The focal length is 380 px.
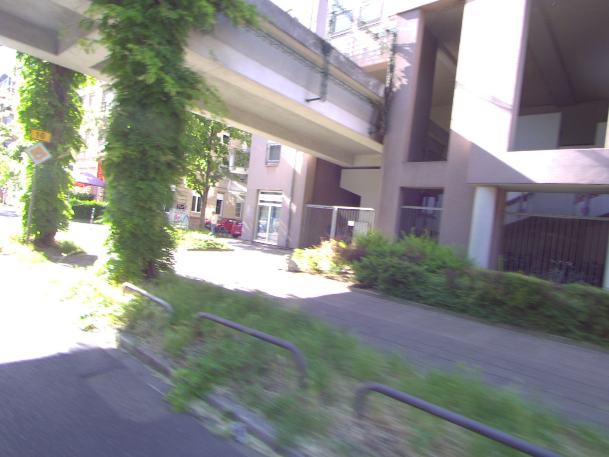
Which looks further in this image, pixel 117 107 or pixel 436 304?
pixel 436 304

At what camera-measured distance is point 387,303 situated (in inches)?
288

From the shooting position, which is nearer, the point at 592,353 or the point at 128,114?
the point at 592,353

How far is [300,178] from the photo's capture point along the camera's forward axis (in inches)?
700

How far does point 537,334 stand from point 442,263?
2.73 m

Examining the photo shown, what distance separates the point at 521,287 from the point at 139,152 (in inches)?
255

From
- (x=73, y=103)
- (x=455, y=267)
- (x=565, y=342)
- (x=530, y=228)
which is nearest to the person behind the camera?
(x=565, y=342)

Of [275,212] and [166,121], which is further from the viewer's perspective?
[275,212]

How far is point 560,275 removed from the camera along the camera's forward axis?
31.3 ft

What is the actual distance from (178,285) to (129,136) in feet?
8.01

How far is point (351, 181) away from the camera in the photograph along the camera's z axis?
1832cm

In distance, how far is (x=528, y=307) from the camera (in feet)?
19.5

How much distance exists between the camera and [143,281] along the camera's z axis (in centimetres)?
614

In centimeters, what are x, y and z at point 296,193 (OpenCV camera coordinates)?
(-35, -160, 1794)

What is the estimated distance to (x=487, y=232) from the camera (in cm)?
959

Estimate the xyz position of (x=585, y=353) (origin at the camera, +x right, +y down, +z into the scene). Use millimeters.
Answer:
(3967, 1697, 5089)

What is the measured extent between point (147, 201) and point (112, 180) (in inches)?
54.6

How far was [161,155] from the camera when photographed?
6.26m

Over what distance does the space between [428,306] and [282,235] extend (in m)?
11.9

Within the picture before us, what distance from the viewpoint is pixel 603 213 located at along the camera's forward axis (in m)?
10.1

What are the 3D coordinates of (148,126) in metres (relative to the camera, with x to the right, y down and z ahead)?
(-2.52, -1.58, 6.25)

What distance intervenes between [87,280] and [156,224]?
4.51 ft

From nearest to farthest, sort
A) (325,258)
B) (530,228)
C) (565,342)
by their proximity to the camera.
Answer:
(565,342) < (325,258) < (530,228)
